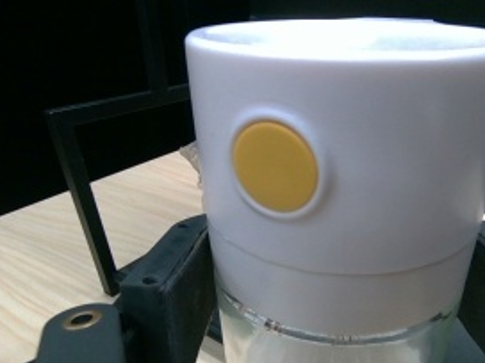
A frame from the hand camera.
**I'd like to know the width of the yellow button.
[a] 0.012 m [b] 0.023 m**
a

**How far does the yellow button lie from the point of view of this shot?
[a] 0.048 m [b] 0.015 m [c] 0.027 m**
a

